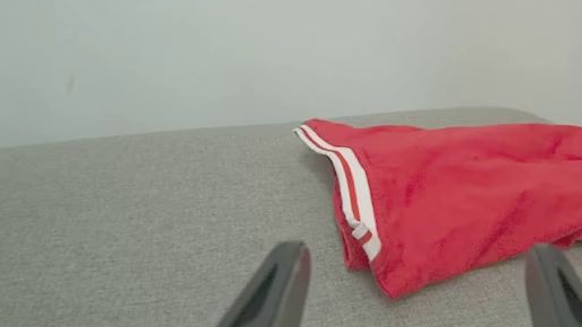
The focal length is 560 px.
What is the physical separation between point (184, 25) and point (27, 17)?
0.144 metres

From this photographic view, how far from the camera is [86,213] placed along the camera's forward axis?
0.357 meters

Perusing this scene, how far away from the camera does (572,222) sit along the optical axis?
28.9 cm

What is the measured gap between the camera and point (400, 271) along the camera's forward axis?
0.869 ft

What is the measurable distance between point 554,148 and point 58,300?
0.314 m

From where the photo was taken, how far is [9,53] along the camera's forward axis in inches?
24.90

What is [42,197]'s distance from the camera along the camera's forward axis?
0.379 metres

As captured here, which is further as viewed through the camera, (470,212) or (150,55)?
(150,55)

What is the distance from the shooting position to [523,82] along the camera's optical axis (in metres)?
0.704

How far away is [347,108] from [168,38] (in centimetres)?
21.3

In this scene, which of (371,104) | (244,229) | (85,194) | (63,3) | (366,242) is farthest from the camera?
(371,104)

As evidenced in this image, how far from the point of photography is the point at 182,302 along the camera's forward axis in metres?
0.279

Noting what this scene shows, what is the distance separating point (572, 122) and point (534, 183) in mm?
517

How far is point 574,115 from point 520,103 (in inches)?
3.79

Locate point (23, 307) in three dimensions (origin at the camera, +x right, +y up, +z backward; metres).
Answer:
(-0.119, -0.066, -0.284)

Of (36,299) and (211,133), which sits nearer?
(36,299)

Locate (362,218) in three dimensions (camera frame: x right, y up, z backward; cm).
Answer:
(3.6, -2.8, -28.1)

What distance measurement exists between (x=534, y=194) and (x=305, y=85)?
1.359ft

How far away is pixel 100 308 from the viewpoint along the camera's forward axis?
0.279 meters

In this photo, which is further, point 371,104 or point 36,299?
point 371,104

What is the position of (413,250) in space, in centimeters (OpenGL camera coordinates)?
(6.1, -4.4, -27.4)

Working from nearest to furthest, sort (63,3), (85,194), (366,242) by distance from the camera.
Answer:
(366,242) < (85,194) < (63,3)

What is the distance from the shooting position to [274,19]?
638mm
